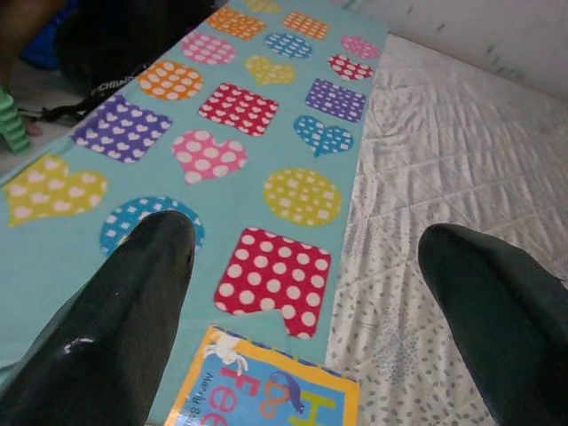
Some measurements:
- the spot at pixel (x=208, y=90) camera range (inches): 29
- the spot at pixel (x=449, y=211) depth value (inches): 26
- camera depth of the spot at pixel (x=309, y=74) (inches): 34
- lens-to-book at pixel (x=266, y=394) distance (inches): 15
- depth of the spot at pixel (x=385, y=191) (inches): 26
